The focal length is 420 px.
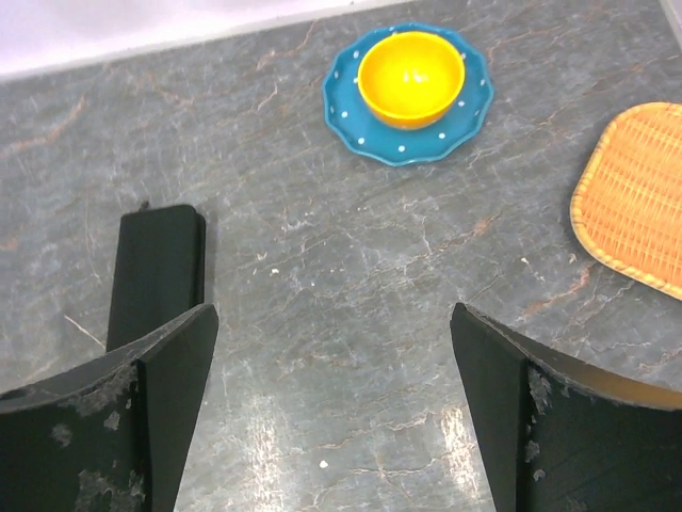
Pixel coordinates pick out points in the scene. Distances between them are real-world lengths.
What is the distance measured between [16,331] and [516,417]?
1.889 ft

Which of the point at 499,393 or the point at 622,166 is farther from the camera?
the point at 622,166

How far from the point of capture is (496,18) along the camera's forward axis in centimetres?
53.0

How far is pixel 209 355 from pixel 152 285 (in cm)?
35.1

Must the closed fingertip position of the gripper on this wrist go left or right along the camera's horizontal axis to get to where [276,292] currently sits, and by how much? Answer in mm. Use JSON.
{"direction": "left", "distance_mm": 67}

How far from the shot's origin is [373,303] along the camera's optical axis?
0.441 metres

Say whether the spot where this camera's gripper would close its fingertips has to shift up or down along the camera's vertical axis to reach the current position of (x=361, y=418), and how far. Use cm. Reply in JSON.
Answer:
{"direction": "down", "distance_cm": 13.8}

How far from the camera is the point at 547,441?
84 millimetres

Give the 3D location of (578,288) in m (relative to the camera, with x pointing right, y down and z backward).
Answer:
(0.241, 0.032, -0.418)

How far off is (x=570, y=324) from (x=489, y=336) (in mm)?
352

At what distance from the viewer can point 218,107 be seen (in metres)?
0.545

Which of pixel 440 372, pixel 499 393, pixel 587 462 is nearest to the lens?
pixel 587 462

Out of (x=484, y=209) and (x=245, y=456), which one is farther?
(x=484, y=209)

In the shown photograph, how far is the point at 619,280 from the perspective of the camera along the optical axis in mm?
414

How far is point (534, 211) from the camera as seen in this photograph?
1.468 ft

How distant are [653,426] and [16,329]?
1.994 ft

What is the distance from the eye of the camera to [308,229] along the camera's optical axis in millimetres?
475

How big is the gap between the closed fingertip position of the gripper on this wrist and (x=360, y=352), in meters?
0.290

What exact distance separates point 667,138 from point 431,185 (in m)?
0.249

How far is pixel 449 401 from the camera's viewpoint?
402mm

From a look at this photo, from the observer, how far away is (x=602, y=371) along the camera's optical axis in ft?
0.291

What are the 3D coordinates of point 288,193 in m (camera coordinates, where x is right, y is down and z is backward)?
(-0.060, -0.075, -0.493)

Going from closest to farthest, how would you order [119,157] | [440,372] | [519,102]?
[440,372] < [519,102] < [119,157]

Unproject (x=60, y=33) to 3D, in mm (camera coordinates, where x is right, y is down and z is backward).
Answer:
(-388, -311, -575)

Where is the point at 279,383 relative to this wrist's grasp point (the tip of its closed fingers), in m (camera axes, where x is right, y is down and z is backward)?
(-0.059, 0.109, -0.280)

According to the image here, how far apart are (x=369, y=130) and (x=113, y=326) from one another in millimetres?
362
